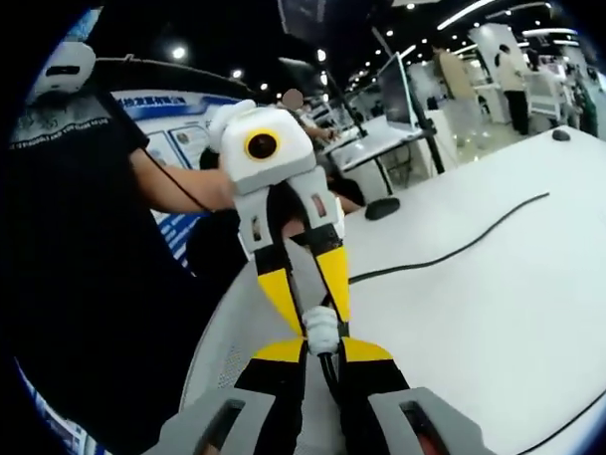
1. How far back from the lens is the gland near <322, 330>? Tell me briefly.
Roughly 111 mm.
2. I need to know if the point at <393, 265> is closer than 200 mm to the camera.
no
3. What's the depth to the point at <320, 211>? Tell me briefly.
162 mm from the camera.
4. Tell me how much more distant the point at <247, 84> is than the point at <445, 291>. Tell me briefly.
2543 mm behind.
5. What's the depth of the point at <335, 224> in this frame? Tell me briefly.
About 161 mm.
